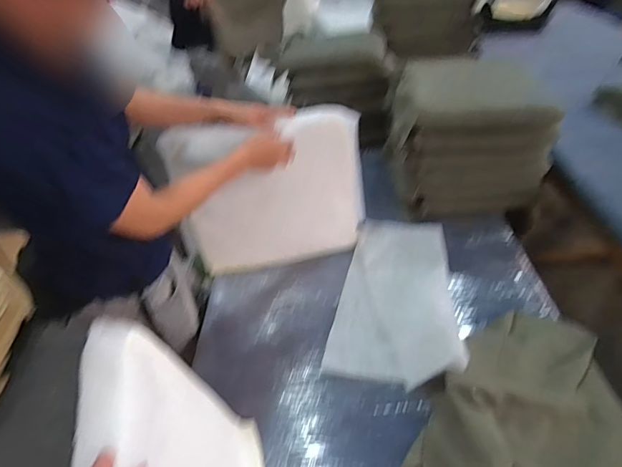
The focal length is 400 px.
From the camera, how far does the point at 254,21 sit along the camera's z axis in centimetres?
181.9

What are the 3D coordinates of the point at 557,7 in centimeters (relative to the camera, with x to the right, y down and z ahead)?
(141.4, -129.6, 225.6)

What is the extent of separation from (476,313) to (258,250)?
61.1cm

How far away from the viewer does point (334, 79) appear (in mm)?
1480

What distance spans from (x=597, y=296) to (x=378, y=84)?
1200 mm

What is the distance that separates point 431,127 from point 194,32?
1360 mm

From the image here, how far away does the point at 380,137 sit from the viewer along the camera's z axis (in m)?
1.551

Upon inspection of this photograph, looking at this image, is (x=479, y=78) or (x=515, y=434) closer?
(x=515, y=434)

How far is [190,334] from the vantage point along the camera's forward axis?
1045 mm

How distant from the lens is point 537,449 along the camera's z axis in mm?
743

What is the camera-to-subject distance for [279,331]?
3.397ft

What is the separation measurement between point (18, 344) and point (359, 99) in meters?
1.728

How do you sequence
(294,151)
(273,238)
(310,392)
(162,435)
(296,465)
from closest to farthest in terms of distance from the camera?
(162,435)
(296,465)
(310,392)
(294,151)
(273,238)

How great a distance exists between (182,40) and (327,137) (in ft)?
4.224

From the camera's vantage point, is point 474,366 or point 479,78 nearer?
point 474,366

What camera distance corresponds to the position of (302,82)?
1.519 metres

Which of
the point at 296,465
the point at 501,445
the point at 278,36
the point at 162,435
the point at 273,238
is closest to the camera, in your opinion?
the point at 162,435

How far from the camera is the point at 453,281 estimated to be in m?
1.068

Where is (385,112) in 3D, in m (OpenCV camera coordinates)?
(0.276, -0.446, 1.482)

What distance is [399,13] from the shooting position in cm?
167.5

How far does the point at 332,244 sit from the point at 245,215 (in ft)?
0.829

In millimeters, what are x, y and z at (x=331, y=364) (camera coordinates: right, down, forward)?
(49, 302, 932)

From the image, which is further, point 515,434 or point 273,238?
point 273,238
